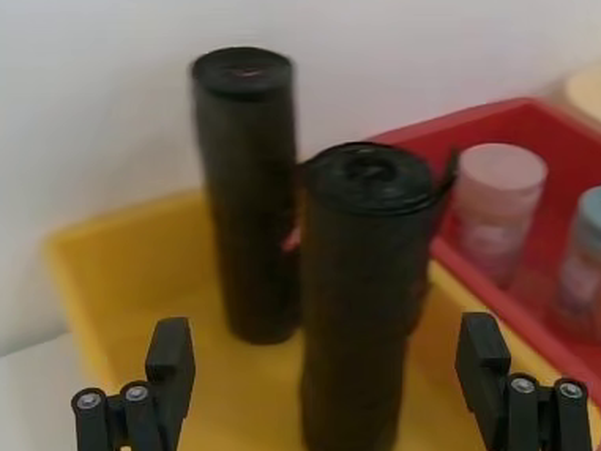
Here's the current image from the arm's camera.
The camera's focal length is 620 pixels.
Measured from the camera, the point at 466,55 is 43.8 centimeters away.
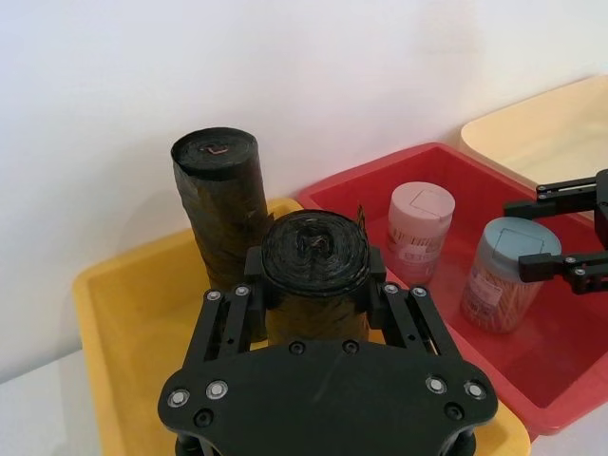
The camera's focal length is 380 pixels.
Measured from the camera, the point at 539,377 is 27.2 centimeters away.
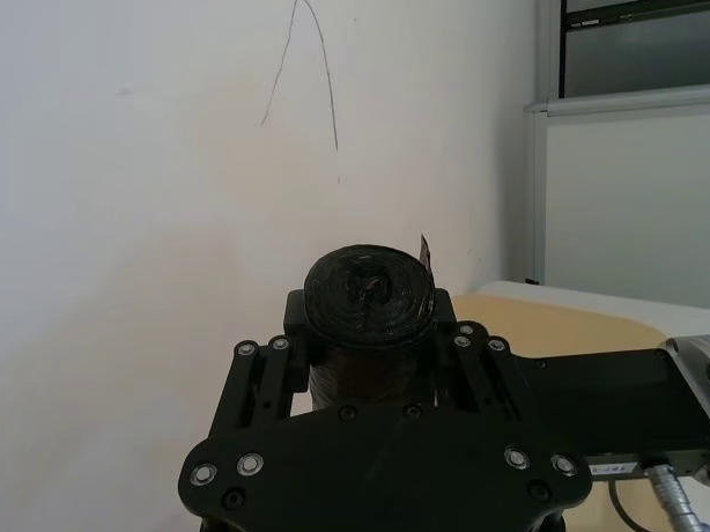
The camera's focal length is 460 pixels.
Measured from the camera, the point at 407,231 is 48.8 centimeters away.
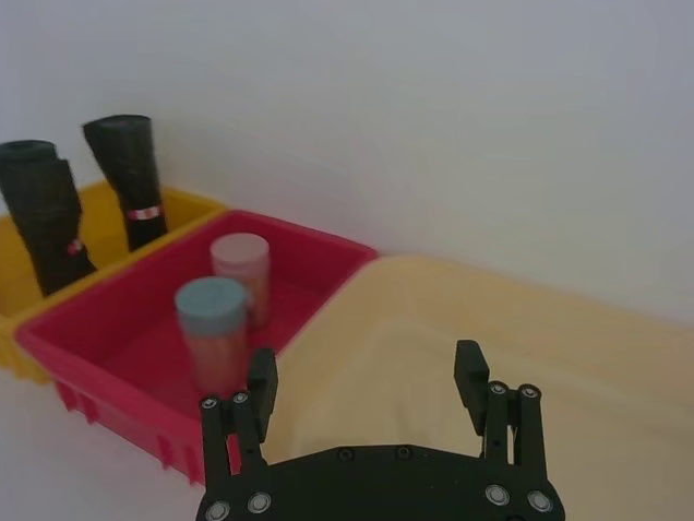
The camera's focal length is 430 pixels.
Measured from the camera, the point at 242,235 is 39.5 centimeters away.
